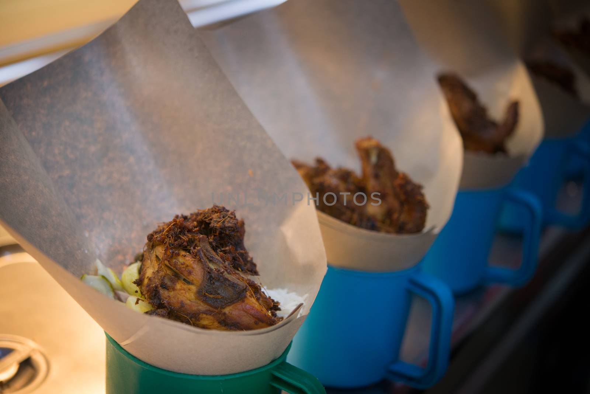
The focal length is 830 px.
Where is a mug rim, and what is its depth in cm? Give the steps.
Position in the image: (196, 377)
Edges: (115, 349), (283, 361)
Size in the image = sqrt((283 - 115)**2 + (361 - 349)**2) = 168 px
Physical size ~ 8.1 cm
Depth = focal length * physical size / size in the image = 830 * 8.1 / 168 = 40.0 cm
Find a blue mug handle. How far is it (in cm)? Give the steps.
Position in the image: (436, 333)
Edges: (420, 387), (437, 279)
Size in the image = sqrt((437 - 420)**2 + (387 - 279)**2) = 109 px
Physical size ~ 7.0 cm
Depth = focal length * physical size / size in the image = 830 * 7.0 / 109 = 53.3 cm
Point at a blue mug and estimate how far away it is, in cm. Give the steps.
Position in the image: (371, 329)
Edges: (291, 348), (453, 311)
Size in the image = sqrt((453 - 291)**2 + (348 - 311)**2) = 166 px
Physical size ~ 10.5 cm
Depth = focal length * physical size / size in the image = 830 * 10.5 / 166 = 52.5 cm
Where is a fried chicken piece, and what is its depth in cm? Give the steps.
Position in the image: (201, 276)
Edges: (150, 233), (262, 327)
Size in the image = sqrt((262 - 150)**2 + (327 - 233)**2) = 146 px
Physical size ~ 7.4 cm
Depth = focal length * physical size / size in the image = 830 * 7.4 / 146 = 42.1 cm
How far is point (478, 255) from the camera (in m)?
0.695
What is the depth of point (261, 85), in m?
0.626
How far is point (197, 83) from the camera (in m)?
0.497
